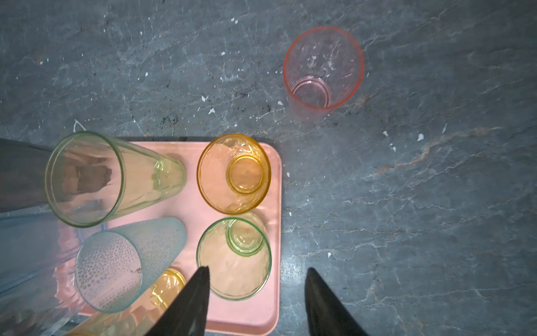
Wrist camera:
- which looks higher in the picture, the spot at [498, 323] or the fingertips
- In the picture, the fingertips appear higher than the spot at [498, 323].
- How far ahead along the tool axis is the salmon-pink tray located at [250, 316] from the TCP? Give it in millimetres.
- The salmon-pink tray located at [250, 316]: 100 millimetres.
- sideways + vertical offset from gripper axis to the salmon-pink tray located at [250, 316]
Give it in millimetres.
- It's 6 millimetres to the left and 234 millimetres down in the gripper's frame.
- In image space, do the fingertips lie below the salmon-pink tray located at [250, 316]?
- No.
